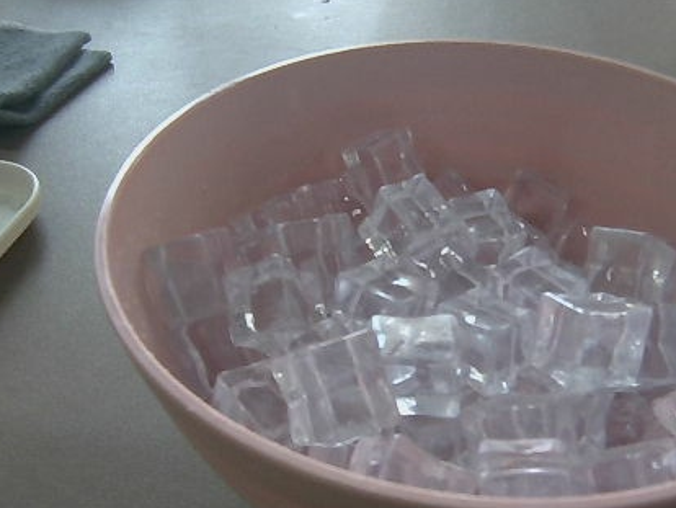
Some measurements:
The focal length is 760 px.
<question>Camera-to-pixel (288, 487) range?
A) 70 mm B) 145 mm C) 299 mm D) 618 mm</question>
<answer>B</answer>
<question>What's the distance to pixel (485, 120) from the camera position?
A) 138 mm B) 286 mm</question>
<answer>B</answer>
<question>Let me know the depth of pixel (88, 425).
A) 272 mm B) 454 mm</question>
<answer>A</answer>
